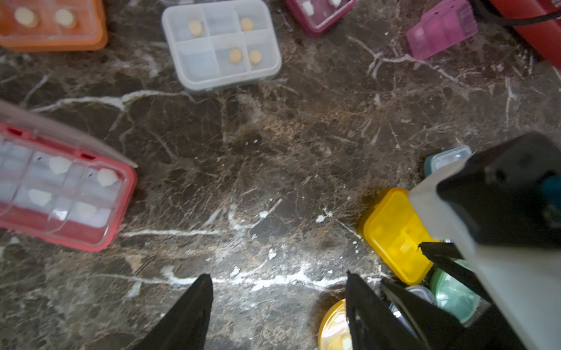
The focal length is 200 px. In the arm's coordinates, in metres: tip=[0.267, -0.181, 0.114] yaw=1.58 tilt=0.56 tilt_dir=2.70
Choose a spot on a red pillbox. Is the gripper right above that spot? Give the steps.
Red pillbox: at (61, 193)
Where the gripper would land: (250, 232)
Error right in the picture ~ -0.149 m
Error up in the picture ~ 0.040 m
Picture right, in the arm's axes = (cos(yaw), sin(yaw)) = (cos(1.58), sin(1.58)) = (-0.009, 1.000)
Picture up, in the arm's axes = (-sin(yaw), cos(yaw)) = (-1.000, -0.009)
Move = error right * picture right + error up * picture up = -0.149 * (-0.009, 1.000) + 0.040 * (-1.000, -0.009) = (-0.039, -0.149) m
New position = tip + move = (0.267, -0.181) + (-0.039, -0.149) = (0.228, -0.330) m
Distance to move = sqrt((-0.039)**2 + (-0.149)**2) = 0.154 m
Lined up (within 0.02 m)? 0.154 >= 0.02, so no
